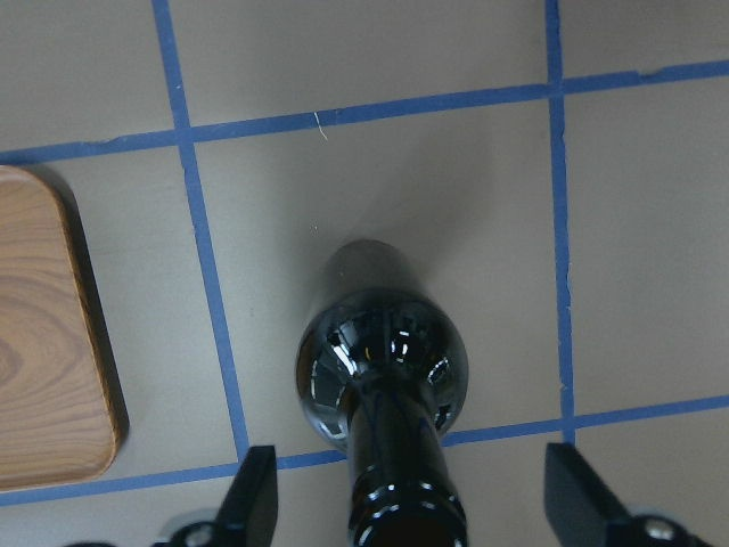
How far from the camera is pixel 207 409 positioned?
14.92 inches

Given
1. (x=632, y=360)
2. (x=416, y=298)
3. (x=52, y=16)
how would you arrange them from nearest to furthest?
1. (x=416, y=298)
2. (x=52, y=16)
3. (x=632, y=360)

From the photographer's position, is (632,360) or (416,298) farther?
(632,360)

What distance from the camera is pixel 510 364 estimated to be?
1.251 ft

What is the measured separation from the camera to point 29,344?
1.184 ft

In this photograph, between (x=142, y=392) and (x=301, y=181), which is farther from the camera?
(x=142, y=392)

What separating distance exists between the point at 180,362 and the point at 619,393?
319 mm

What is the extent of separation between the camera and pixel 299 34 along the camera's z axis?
328 millimetres

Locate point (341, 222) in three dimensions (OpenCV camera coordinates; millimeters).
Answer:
(-19, -33, 354)

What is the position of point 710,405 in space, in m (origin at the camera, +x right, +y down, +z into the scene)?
(0.257, 0.100, 0.395)

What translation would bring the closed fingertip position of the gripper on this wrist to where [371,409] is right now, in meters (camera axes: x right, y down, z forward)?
(-0.011, -0.014, 0.009)

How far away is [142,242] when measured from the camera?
0.351 metres

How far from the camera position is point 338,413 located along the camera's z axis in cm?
19.7

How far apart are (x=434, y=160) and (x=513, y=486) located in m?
0.253

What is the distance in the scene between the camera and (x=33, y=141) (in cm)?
33.5

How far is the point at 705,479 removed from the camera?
0.409 m

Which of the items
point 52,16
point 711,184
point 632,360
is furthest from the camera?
point 632,360

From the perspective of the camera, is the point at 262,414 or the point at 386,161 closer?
the point at 386,161

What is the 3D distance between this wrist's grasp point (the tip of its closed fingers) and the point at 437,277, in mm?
215

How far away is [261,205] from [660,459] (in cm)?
35.4

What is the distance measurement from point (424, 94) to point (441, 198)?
6.8 centimetres

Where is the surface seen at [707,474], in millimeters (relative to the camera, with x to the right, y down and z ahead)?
(263, 157, 408)

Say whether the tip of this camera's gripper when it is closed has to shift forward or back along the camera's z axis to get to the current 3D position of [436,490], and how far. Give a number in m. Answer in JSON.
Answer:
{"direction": "back", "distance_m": 0.038}

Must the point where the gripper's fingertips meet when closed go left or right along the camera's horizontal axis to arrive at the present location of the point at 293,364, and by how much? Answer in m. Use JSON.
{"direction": "left", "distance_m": 0.066}

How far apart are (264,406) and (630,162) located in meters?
0.305

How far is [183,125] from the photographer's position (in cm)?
33.7
